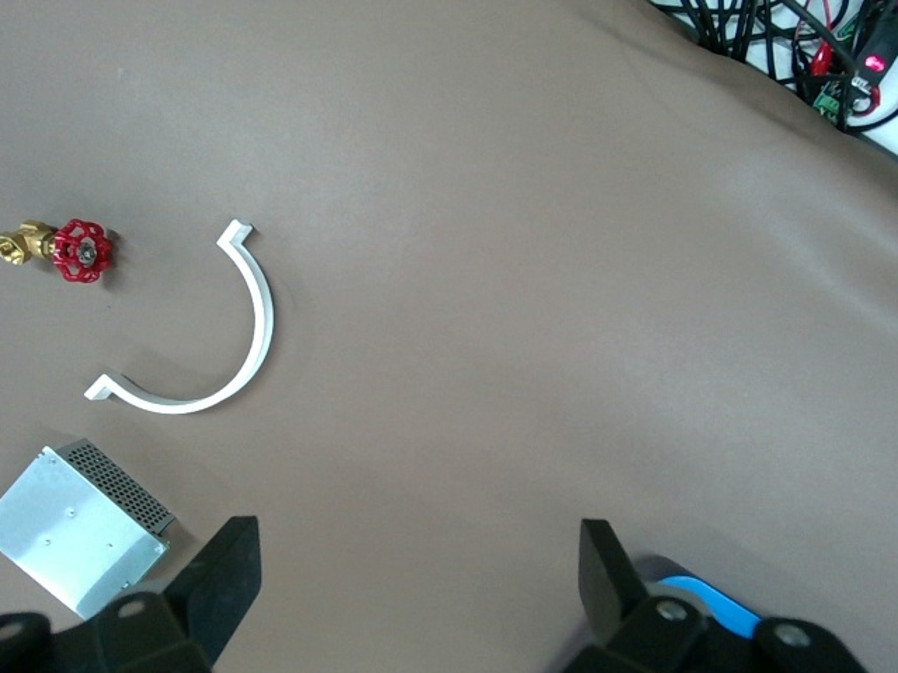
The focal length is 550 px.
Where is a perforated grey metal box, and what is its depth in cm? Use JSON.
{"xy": [84, 526], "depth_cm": 44.7}
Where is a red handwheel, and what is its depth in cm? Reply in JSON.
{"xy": [63, 251], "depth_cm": 42.0}
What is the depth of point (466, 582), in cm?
49.1
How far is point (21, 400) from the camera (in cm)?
47.5
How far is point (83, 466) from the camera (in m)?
0.453
